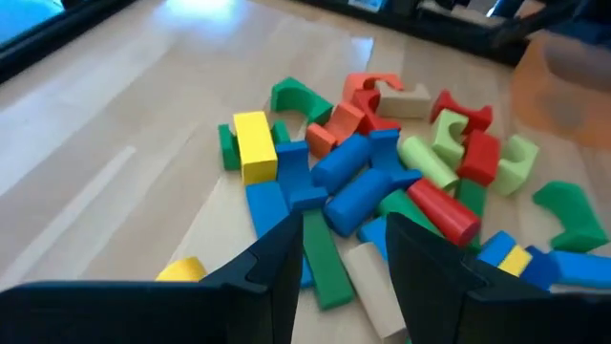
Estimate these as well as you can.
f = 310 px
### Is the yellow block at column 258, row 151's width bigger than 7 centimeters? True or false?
false

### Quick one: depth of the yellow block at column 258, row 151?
26.1 centimeters

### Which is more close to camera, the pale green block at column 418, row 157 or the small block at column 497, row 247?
the small block

